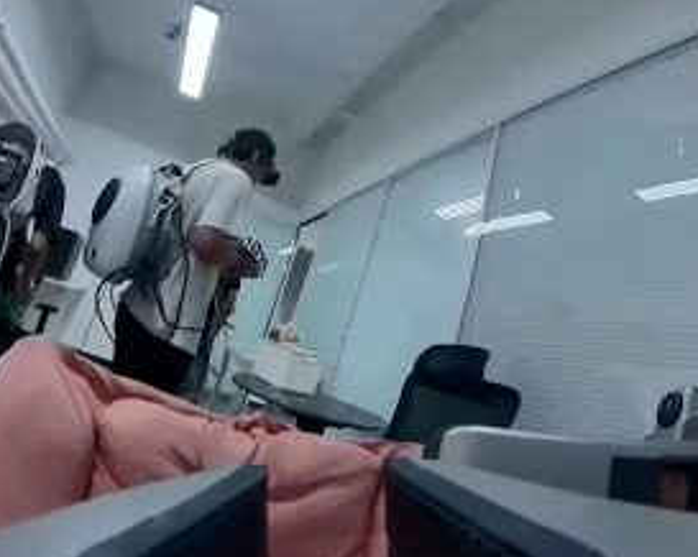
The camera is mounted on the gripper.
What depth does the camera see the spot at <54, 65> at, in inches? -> 105.9
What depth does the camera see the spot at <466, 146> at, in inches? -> 83.5
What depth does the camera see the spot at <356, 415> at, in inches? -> 67.8
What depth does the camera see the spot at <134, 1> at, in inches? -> 102.2
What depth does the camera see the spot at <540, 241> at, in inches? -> 58.3
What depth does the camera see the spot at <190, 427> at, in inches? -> 15.8
